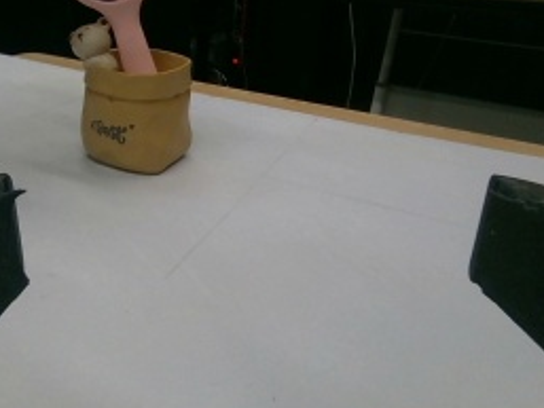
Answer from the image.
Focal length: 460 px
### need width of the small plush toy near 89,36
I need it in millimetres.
28 millimetres

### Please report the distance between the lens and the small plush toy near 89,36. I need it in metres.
0.312 metres

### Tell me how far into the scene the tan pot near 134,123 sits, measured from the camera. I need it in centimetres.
32.0 centimetres

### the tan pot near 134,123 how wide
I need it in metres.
0.076 metres

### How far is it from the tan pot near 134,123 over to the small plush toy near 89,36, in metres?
0.066 metres

